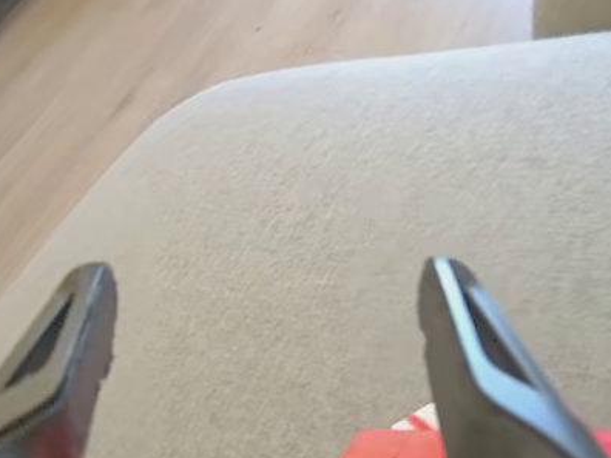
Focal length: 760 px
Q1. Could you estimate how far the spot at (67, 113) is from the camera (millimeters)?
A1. I'd say 1549 mm.

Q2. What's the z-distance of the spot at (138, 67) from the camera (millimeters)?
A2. Close to 1528 mm.

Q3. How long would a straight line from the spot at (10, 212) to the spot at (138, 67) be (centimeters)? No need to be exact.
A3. It's about 39 cm.

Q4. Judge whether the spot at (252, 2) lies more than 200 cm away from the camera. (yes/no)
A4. No.

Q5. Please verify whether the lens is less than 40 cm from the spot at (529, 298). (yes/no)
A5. Yes.

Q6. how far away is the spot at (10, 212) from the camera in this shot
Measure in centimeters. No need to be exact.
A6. Estimated at 138 cm.

